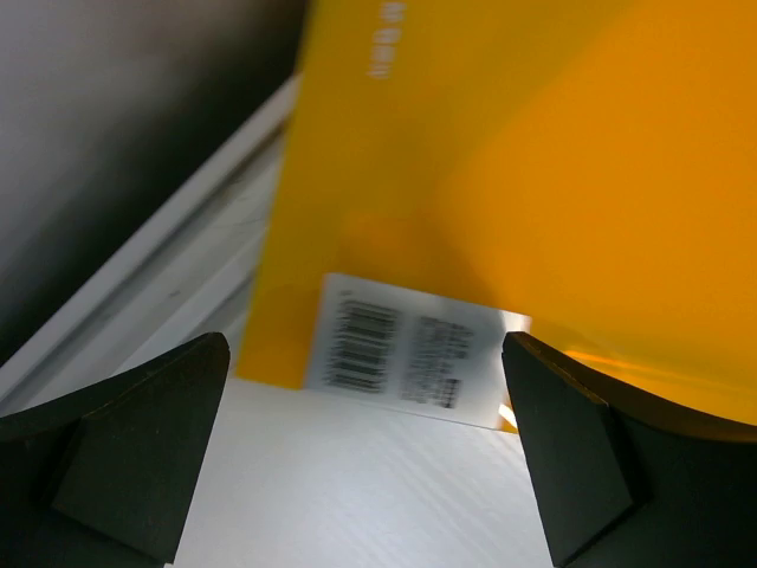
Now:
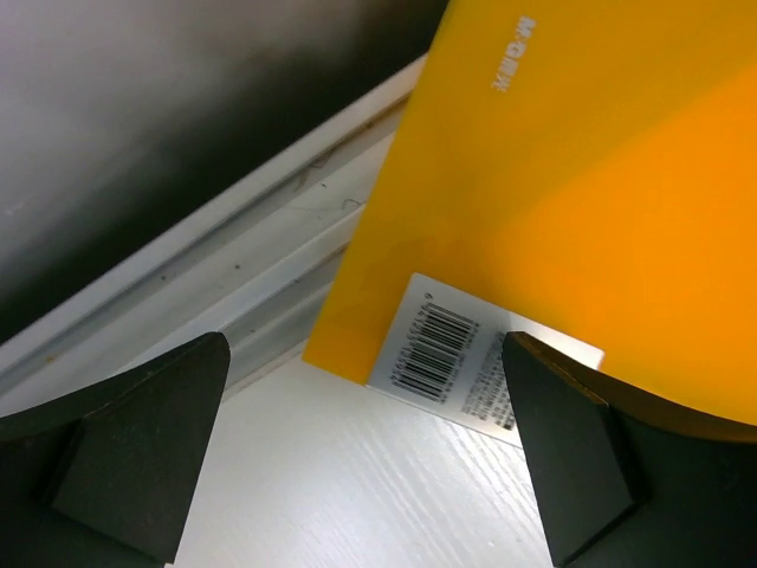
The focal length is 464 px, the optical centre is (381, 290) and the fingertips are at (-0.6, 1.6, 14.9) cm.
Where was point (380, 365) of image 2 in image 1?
[311, 368]
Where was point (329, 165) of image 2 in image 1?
[245, 178]
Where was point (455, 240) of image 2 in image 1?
[363, 234]
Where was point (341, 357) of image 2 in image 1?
[273, 368]
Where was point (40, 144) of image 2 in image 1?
out of view
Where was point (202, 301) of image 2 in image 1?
[142, 334]
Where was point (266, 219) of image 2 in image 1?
[193, 242]
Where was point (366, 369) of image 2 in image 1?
[297, 375]
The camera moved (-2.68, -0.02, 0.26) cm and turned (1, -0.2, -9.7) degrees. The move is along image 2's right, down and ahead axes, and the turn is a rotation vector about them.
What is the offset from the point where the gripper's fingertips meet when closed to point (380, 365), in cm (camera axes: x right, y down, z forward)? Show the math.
Match in image 1: (311, 368)
Lens distortion: small
Without the rotation = (311, 368) rotated by (-1, 0.2, 9.7) degrees = (300, 363)
Shift in x = 300 - 380 = -80 px
Pixels from centre = 300 - 381 = -81 px
Depth = (focal length × move right - pixels from centre × move ahead) / shift = (464 × (-2.68) - (-81) × 0.26) / (-80) = (-1243.52 - (-21.06)) / (-80) = -1222.46 / (-80) = 15.3 cm
Right of the camera = (x - centre x) × depth / focal length = (380 - 381) × 15.3 / 464 = 0.0 cm
Down from the camera = (y - centre y) × depth / focal length = (365 - 290) × 15.3 / 464 = 2.5 cm
From the fingertips = (right, down, depth) - fingertips = (0.0, 2.5, 15.3) - (-0.6, 1.6, 14.9) = (0.6, 0.9, 0.4) cm
Between the fingers? yes
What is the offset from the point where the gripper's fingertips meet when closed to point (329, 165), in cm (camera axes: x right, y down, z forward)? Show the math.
Match in image 1: (245, 178)
Lens distortion: small
Without the rotation = (245, 178) rotated by (-1, 0.2, 9.7) degrees = (267, 166)
Shift in x = 267 - 329 = -62 px
Pixels from centre = 267 - 381 = -114 px
Depth = (focal length × move right - pixels from centre × move ahead) / shift = (464 × (-2.68) - (-114) × 0.26) / (-62) = (-1243.52 - (-29.64)) / (-62) = -1213.88 / (-62) = 19.6 cm
Right of the camera = (x - centre x) × depth / focal length = (329 - 381) × 19.6 / 464 = -2.2 cm
Down from the camera = (y - centre y) × depth / focal length = (165 - 290) × 19.6 / 464 = -5.3 cm
From the fingertips = (right, down, depth) - fingertips = (-2.2, -5.3, 19.6) - (-0.6, 1.6, 14.9) = (-1.6, -6.9, 4.7) cm
Between the fingers? no
